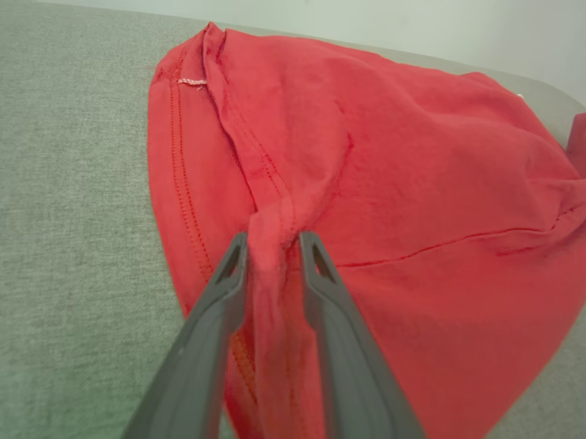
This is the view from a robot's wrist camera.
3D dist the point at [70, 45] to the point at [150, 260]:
18.6 centimetres
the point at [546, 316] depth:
16.2 centimetres
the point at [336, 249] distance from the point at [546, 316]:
12.6 centimetres
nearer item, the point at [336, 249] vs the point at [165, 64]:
the point at [336, 249]
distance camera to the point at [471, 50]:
63.0 centimetres
